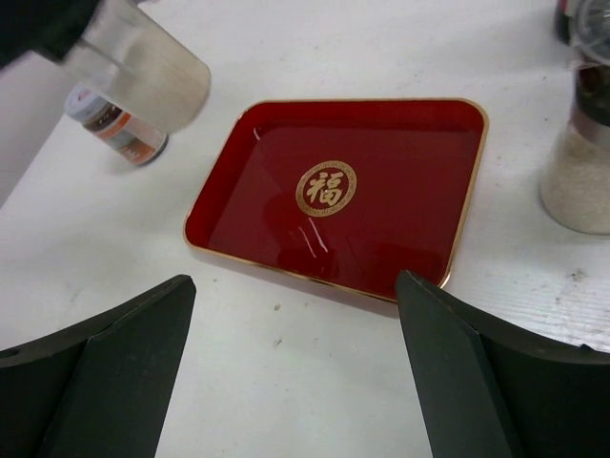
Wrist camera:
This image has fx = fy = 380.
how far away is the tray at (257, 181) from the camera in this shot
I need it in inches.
roughly 14.2 in
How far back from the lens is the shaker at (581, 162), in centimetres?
roughly 18.9 cm
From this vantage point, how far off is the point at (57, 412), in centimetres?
roughly 7.0 cm
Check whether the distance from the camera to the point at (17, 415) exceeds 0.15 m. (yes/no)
no
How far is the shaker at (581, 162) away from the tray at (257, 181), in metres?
roughly 0.254 m
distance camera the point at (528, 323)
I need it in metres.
roughly 0.219 m
